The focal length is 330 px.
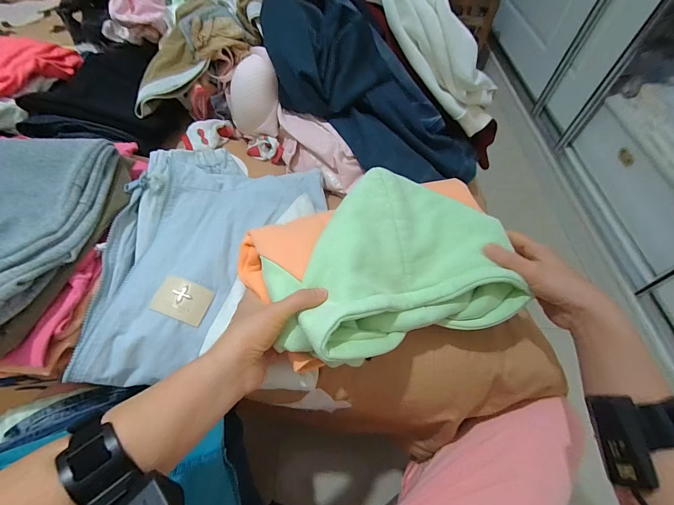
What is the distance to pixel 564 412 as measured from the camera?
0.44 m

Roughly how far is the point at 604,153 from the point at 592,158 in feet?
0.12

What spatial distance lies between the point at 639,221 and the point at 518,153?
0.55m

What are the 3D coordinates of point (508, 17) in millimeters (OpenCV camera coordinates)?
(745, -1019, 1420)

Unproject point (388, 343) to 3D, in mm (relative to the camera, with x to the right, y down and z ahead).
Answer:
(54, 95, 341)

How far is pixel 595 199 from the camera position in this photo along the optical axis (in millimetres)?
1073

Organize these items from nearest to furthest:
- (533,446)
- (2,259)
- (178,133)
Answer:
(2,259)
(533,446)
(178,133)

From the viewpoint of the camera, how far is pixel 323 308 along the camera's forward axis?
0.32m

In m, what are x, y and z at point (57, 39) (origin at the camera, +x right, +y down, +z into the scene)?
(-0.686, -0.524, 0.803)

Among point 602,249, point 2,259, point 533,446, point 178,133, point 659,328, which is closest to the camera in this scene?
point 2,259

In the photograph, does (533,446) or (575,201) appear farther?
(575,201)

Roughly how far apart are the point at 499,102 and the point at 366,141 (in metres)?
1.31

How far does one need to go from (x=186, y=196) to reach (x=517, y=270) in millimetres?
417

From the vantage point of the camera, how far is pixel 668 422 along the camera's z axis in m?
0.28

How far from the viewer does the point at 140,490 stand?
0.22m

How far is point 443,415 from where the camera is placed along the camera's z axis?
0.43m

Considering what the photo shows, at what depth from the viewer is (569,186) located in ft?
3.68

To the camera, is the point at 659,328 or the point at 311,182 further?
the point at 659,328

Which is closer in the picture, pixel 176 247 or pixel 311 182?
pixel 176 247

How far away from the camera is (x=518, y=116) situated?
4.561 ft

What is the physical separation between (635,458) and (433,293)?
20.7 centimetres

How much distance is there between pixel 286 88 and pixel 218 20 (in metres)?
0.17

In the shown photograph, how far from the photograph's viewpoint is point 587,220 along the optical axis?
1.05m
